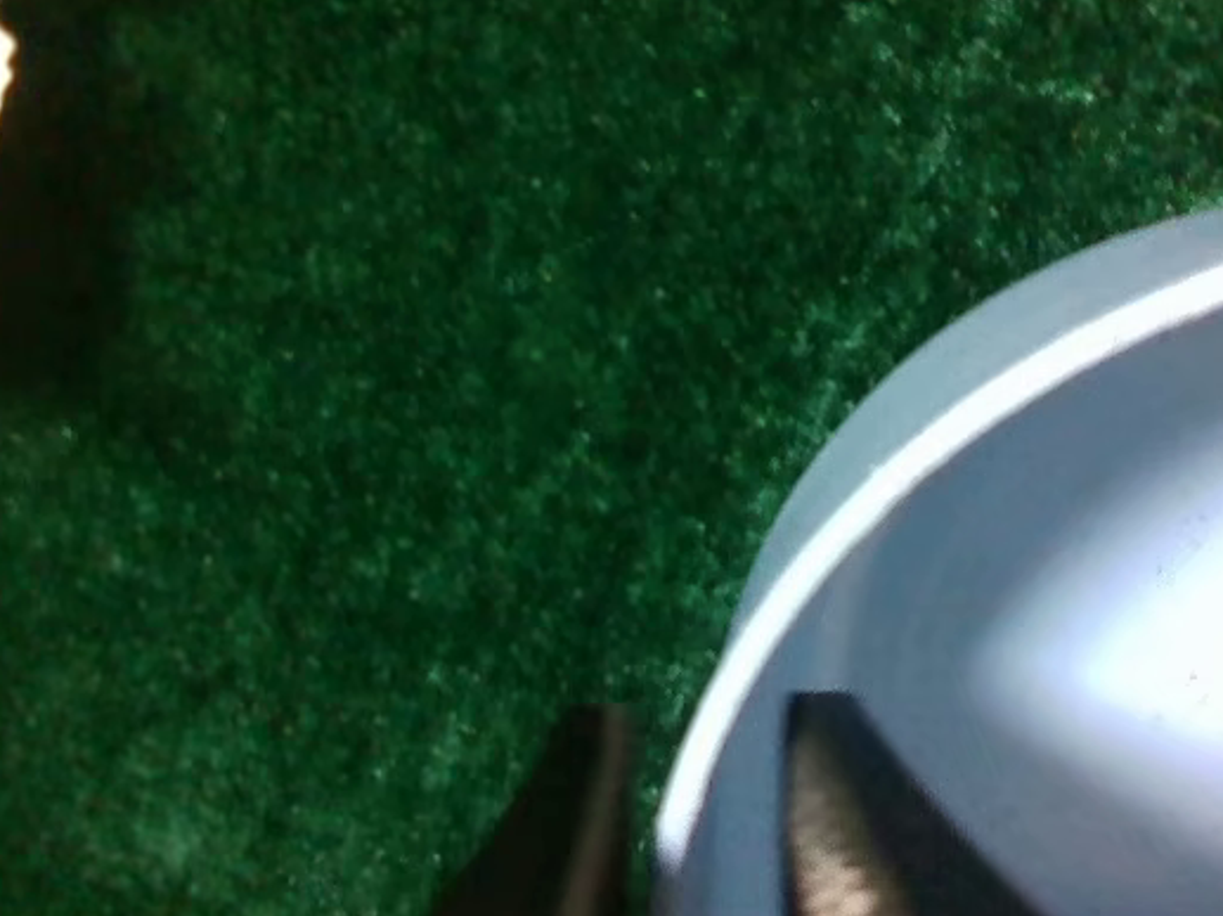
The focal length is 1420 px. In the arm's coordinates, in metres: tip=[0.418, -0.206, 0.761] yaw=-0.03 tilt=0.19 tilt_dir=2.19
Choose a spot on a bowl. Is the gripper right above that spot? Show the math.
Bowl: pixel (1120, 583)
Spot straight below the gripper: (719, 644)
Error right in the picture ≈ 0.040 m
Error up in the picture ≈ 0.012 m
Picture right, in the arm's axes = (cos(yaw), sin(yaw)) = (cos(-0.03), sin(-0.03)) = (1.000, -0.030)
Picture up, in the arm's axes = (-sin(yaw), cos(yaw)) = (0.030, 1.000)
Move = error right × picture right + error up × picture up = 0.040 × (1.000, -0.030) + 0.012 × (0.030, 1.000) = (0.040, 0.011) m
New position = tip + move = (0.418, -0.206) + (0.040, 0.011) = (0.458, -0.195) m
Distance to move = √(0.040² + 0.011²) = 0.041 m
Lined up (within 0.02 m)? 0.041 ≥ 0.02, so no
